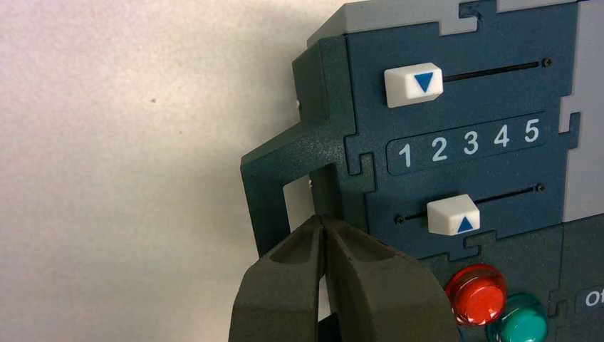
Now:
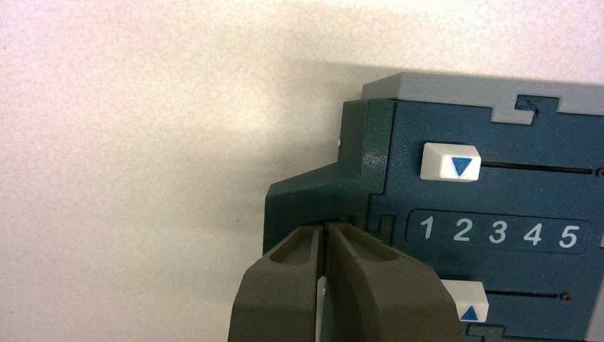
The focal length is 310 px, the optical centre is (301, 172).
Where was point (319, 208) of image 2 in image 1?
moved
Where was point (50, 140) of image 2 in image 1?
out of view
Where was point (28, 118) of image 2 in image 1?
out of view
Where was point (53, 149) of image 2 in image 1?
out of view
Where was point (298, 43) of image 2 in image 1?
out of view
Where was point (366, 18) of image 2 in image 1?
out of view
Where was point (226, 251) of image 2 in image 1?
[123, 140]
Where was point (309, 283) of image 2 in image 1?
on the gripper
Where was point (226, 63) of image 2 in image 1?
out of view
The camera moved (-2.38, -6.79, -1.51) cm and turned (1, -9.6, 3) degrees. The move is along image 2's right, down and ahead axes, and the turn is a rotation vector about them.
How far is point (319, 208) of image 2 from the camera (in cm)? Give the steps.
In image 1: it moved, so can't triangulate
Estimated depth ≈ 12.7 cm
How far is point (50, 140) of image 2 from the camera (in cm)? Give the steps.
In image 1: out of view, so can't triangulate
Estimated depth ≈ 19.9 cm
